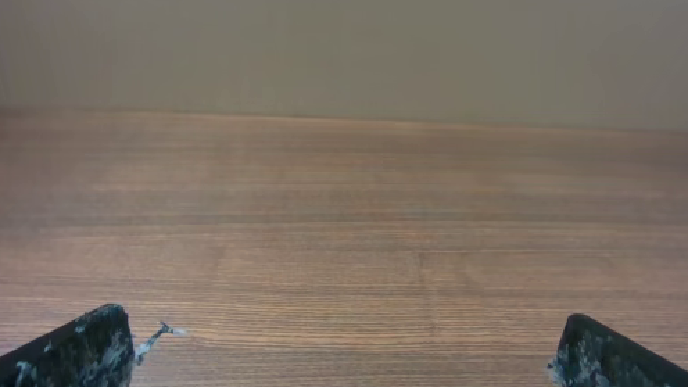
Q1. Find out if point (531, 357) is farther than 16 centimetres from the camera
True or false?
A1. true

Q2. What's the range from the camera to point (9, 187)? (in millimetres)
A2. Close to 442 millimetres.

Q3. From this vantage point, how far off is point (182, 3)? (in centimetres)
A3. About 54.1 centimetres from the camera.

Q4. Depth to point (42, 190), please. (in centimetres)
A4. Roughly 44.3 centimetres.

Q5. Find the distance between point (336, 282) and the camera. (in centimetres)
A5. It's about 35.4 centimetres away.

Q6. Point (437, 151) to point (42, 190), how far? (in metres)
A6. Just about 0.427 metres.

